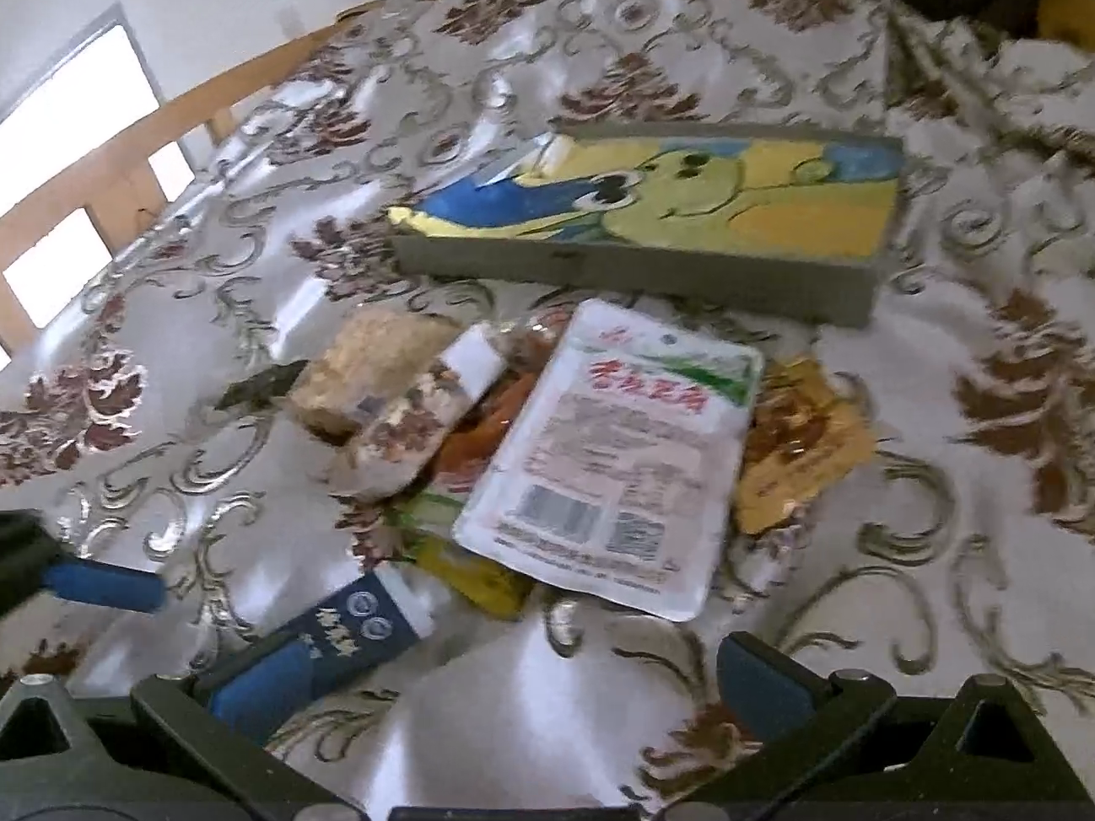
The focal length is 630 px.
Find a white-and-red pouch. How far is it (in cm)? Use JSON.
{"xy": [615, 460], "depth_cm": 26.5}
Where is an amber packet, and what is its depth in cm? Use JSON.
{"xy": [798, 444], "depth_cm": 24.0}
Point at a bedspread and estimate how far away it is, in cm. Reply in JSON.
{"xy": [1013, 579], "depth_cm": 18.7}
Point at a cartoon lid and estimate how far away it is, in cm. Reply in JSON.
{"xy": [666, 209], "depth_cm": 44.2}
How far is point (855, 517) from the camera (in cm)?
22.8
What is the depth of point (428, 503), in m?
0.275
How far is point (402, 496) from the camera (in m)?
0.298
